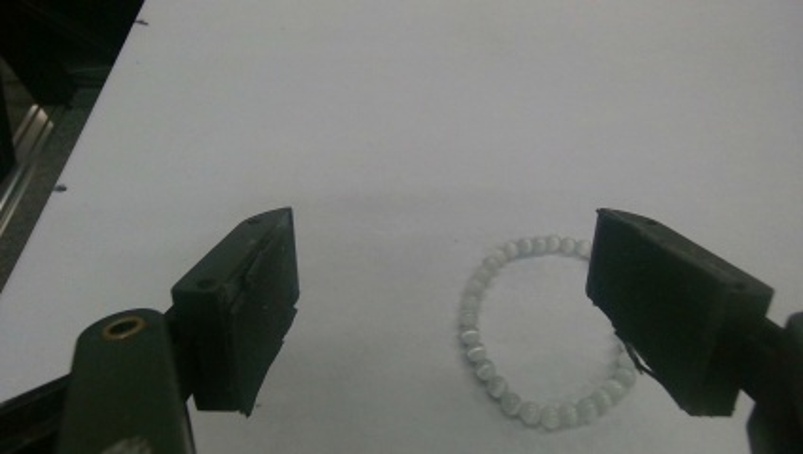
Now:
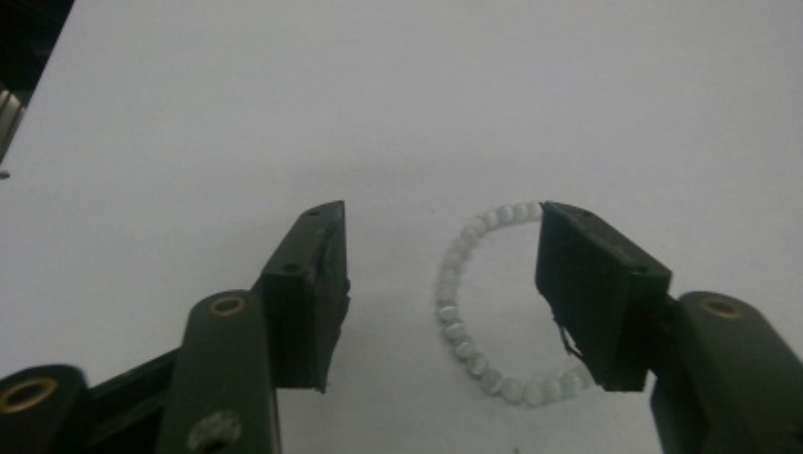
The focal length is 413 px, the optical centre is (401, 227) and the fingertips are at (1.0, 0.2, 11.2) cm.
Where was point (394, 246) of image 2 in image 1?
[419, 272]
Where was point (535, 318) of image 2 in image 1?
[554, 345]
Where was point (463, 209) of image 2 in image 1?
[484, 239]
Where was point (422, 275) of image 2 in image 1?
[446, 300]
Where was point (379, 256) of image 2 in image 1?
[405, 280]
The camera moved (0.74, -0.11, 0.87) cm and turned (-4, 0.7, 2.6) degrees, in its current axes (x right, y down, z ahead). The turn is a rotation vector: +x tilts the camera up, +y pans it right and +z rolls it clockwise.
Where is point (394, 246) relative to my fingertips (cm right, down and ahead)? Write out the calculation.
Same point in image 1: (419, 272)
Lens distortion: small
With the camera's turn undone = (419, 272) rotated by (4, -0.7, -2.6) degrees = (415, 242)
Disparity in x = 415 − 394 = 21 px
Pixels from centre = 415 − 401 = 14 px
Depth = (focal length × move right − pixels from centre × move ahead) ÷ disparity = (413 × 0.74 − 14 × 0.87) ÷ 21 = (305.62 − 12.18) ÷ 21 = 293.44 ÷ 21 = 14.0 cm
Right of the camera = (x − centre x) × depth ÷ focal length = (394 − 401) × 14.0 ÷ 413 = -0.2 cm
Down from the camera = (y − centre y) × depth ÷ focal length = (246 − 227) × 14.0 ÷ 413 = 0.6 cm
Offset = (right, down, depth) − fingertips = (-0.2, 0.6, 14.0) − (1.0, 0.2, 11.2) = (-1.2, 0.4, 2.8) cm
Between the fingers? no
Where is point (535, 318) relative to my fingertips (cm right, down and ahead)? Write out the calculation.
Same point in image 1: (554, 345)
Lens distortion: small, but the point shifts too little to triangulate reliably
Estimated depth ≈ 12.7 cm
Right of the camera = (x − centre x) × depth ÷ focal length = (535 − 401) × 12.7 ÷ 413 = 4.1 cm
Down from the camera = (y − centre y) × depth ÷ focal length = (318 − 227) × 12.7 ÷ 413 = 2.8 cm
Offset = (right, down, depth) − fingertips = (4.1, 2.8, 12.7) − (1.0, 0.2, 11.2) = (3.1, 2.6, 1.5) cm
Between the fingers? no
